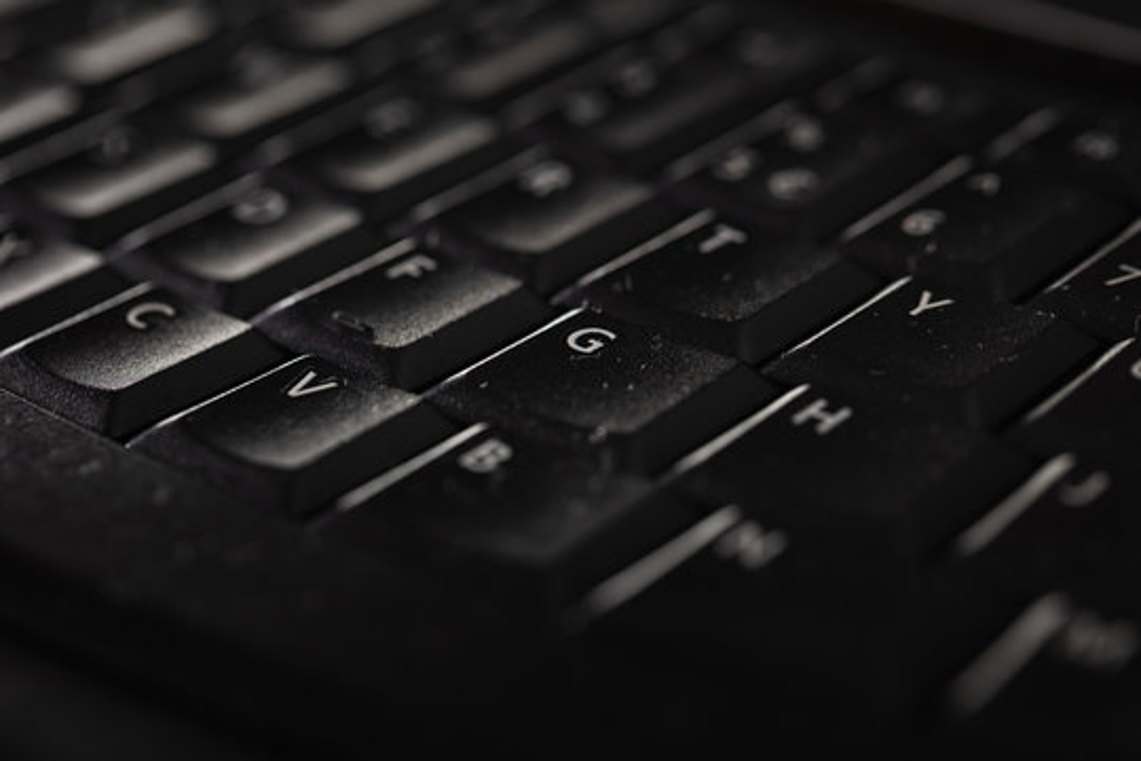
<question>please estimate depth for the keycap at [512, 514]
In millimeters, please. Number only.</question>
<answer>135</answer>
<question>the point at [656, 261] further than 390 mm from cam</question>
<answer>no</answer>
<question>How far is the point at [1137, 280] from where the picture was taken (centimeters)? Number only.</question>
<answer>15.4</answer>
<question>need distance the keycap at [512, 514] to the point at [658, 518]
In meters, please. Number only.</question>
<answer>0.009</answer>
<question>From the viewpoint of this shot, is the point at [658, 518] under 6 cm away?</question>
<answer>no</answer>
